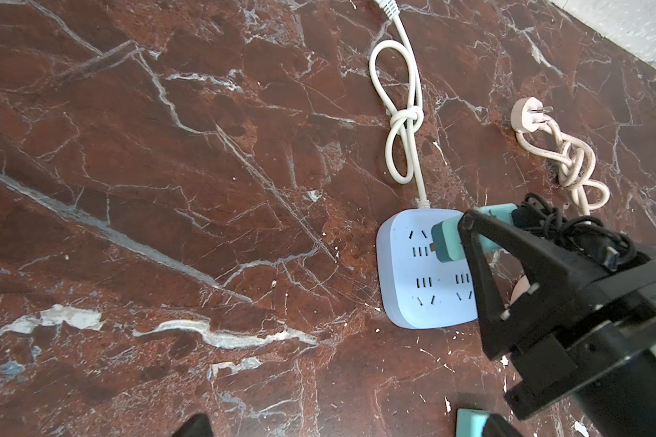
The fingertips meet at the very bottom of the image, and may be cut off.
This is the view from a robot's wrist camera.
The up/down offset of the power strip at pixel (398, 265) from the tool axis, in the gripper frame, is 3.9 cm down.
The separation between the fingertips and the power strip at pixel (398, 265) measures 17.9 cm.
